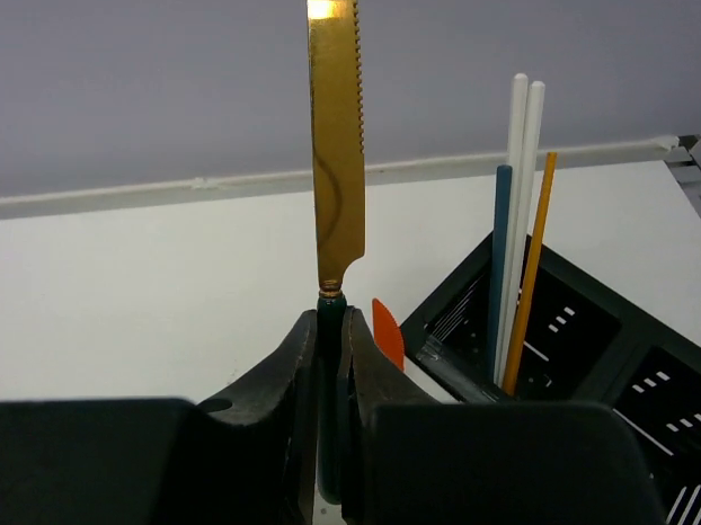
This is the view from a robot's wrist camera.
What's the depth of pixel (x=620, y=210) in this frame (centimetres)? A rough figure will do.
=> 43
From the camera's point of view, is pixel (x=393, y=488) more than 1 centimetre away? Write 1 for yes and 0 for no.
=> 1
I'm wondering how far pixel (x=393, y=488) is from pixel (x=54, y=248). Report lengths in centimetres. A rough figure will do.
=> 49
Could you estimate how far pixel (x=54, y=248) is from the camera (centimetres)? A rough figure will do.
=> 42
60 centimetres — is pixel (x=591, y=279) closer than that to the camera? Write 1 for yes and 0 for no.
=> 1
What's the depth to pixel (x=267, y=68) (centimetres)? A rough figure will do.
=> 38
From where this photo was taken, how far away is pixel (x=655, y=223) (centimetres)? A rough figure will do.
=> 42
